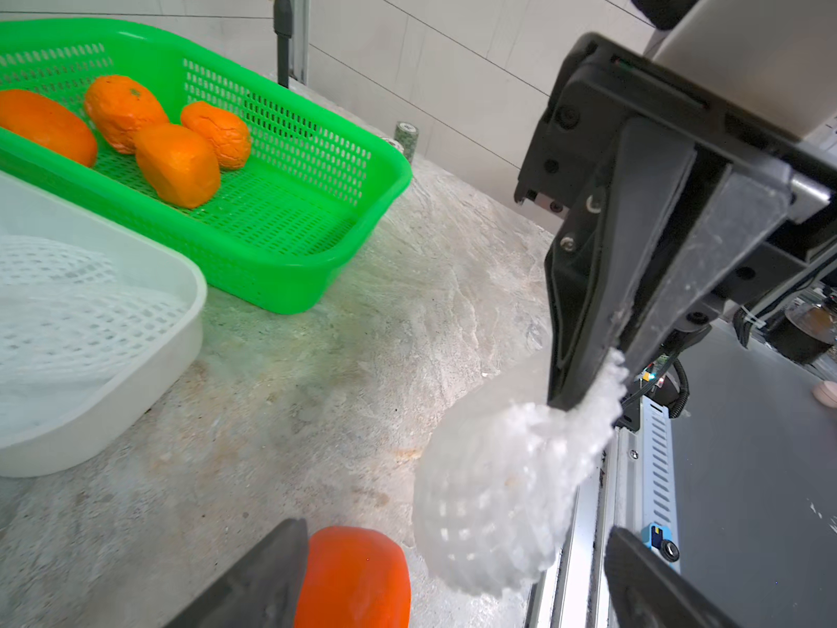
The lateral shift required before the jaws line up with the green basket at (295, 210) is 21 cm left.
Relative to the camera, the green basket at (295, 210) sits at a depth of 44 cm.
